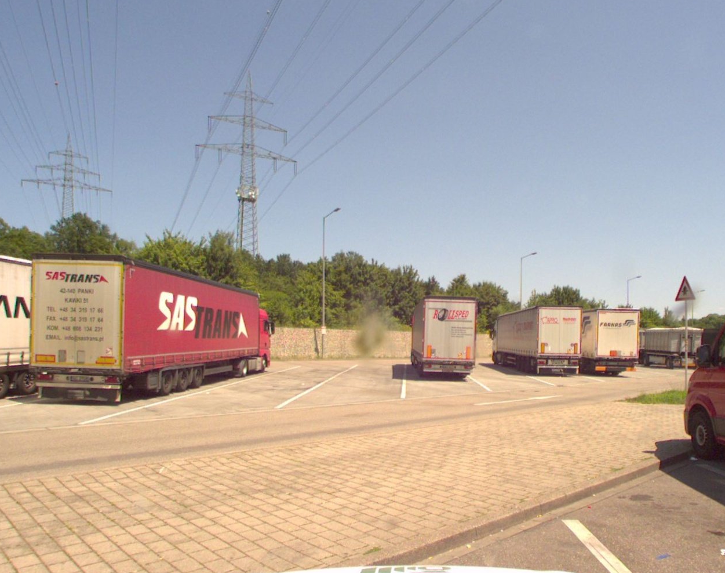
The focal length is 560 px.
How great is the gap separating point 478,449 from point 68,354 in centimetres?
1233

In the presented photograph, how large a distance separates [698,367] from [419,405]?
29.3 feet

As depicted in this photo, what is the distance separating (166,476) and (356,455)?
238 cm

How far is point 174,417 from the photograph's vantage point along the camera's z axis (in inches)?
541

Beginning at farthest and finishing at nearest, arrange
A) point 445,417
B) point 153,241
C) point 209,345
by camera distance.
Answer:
1. point 153,241
2. point 209,345
3. point 445,417

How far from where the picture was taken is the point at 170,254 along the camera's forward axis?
4482cm

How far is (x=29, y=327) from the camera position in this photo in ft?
58.5

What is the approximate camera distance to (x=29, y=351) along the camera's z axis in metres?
17.8

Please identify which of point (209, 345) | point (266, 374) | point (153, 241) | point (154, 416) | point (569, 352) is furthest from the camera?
point (153, 241)

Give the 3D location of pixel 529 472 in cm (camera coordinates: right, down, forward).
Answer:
(196, 215, 627)

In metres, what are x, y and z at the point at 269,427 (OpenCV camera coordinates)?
(-1.88, 2.85, 11.38)

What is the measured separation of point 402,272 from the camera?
62.2m

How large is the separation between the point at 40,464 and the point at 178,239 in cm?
4002

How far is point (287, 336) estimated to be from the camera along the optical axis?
47.1 m

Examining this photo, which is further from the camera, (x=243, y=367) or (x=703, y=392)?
(x=243, y=367)

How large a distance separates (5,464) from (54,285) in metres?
9.07

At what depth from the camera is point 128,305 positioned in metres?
15.8

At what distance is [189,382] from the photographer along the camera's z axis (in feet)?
66.1

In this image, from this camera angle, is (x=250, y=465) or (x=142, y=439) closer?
(x=250, y=465)

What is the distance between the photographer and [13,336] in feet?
56.2

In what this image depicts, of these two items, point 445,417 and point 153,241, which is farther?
point 153,241

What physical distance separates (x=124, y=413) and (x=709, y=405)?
501 inches

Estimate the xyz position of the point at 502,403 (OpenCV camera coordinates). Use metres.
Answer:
(4.20, 3.43, 16.19)
